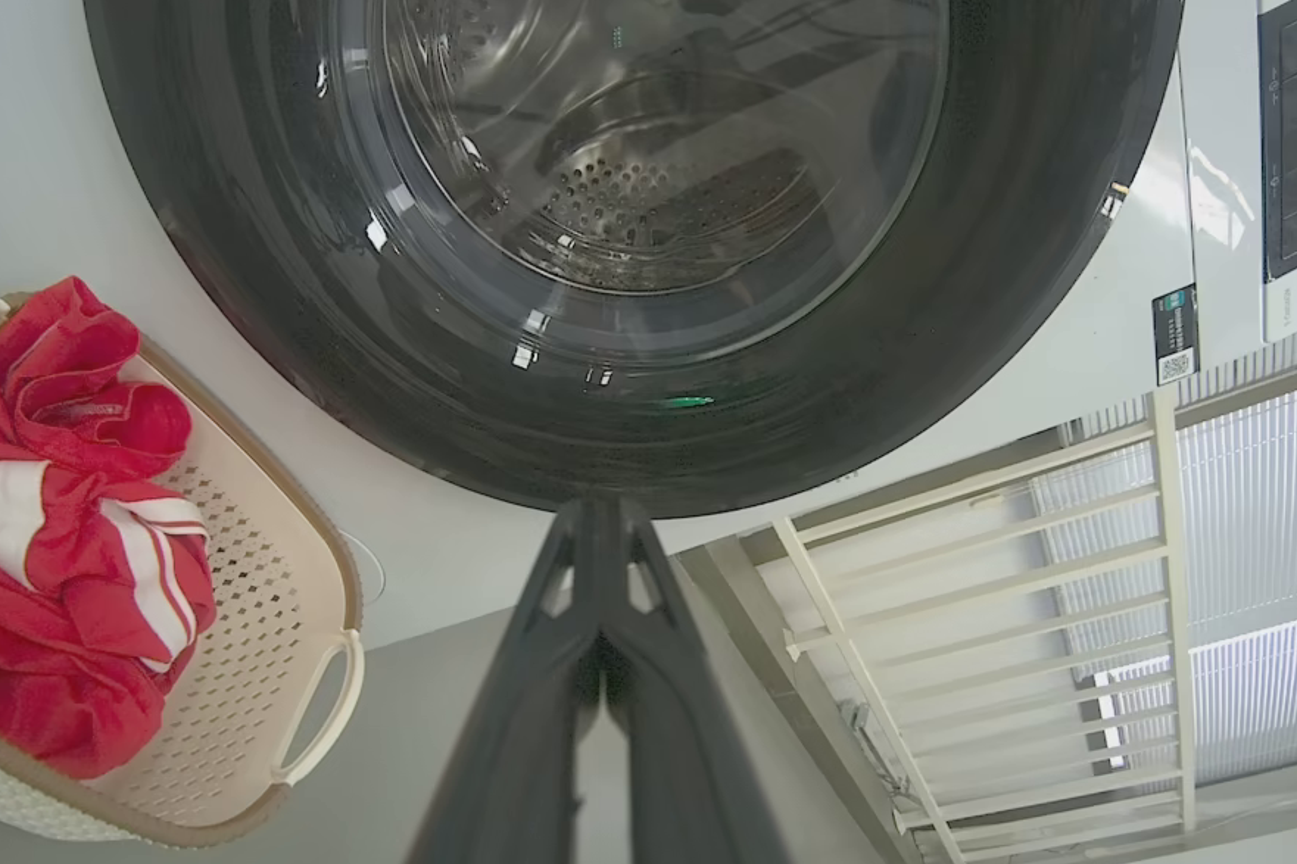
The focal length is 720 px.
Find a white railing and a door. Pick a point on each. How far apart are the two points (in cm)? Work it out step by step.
White railing: at (1004, 588), depth ≈ 178.8 cm
Door: at (270, 249), depth ≈ 39.4 cm
Difference across the image ≈ 124.5 cm
Depth difference = 178.8 − 39.4 = 139.4 cm
Total distance = √(difference across the image² + depth difference²) = √(124.5² + 139.4²) = 186.9 cm
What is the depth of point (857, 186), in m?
0.39
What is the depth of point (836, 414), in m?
0.43
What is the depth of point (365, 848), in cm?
61.8
